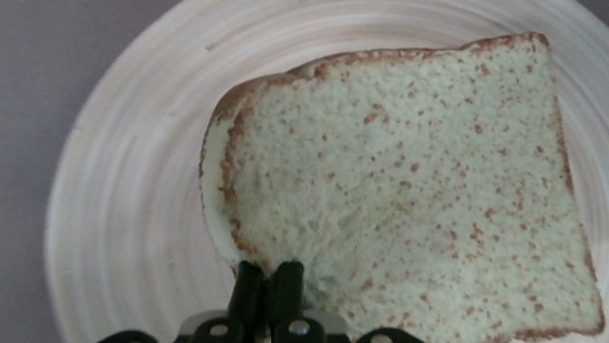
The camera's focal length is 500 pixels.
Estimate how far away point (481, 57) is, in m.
0.17
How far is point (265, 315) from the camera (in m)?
0.15
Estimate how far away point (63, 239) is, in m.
0.23
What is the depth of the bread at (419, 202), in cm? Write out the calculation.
Real size ~ 12.9 cm
Edge pixels: (213, 241), (569, 175)
Size in pixels = sqrt((569 - 213)**2 + (241 - 175)**2) = 362 px
Distance from the camera = focal length * real size / size in pixels = 500 * 12.9 / 362 = 17.8 cm
